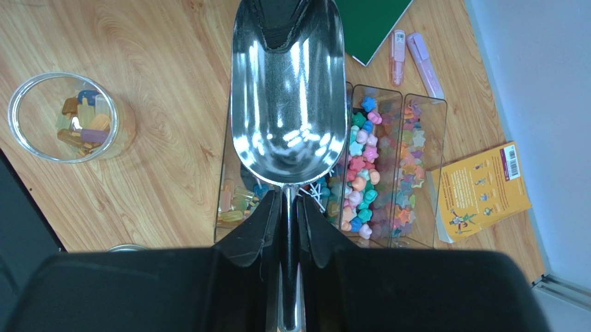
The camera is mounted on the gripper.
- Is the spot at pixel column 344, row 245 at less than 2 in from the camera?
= No
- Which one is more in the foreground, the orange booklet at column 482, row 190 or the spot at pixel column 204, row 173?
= spot at pixel column 204, row 173
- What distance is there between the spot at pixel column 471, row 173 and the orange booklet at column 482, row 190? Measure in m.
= 0.040
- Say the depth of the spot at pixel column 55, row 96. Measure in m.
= 0.350
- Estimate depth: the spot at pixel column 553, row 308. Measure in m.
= 0.606
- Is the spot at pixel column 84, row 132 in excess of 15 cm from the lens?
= Yes
